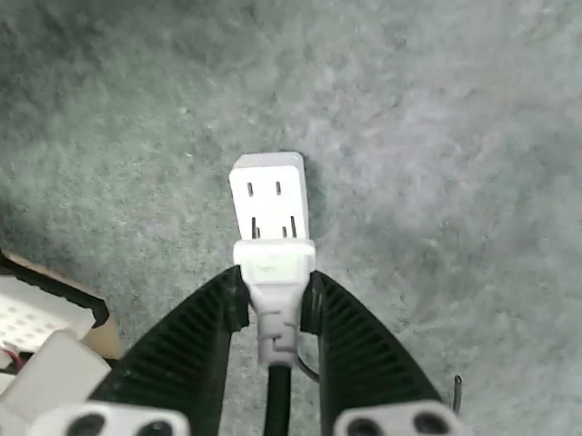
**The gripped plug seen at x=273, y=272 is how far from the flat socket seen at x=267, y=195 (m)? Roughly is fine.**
Approximately 0.06 meters.

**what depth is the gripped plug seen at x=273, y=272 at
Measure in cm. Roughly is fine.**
Approximately 11 centimeters.

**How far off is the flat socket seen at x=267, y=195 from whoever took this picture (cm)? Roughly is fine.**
Approximately 17 centimeters.

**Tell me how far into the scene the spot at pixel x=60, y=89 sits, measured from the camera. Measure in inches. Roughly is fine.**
Approximately 7 inches.

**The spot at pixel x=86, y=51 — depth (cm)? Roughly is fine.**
Approximately 17 centimeters.

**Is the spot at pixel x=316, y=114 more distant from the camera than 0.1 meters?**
Yes.

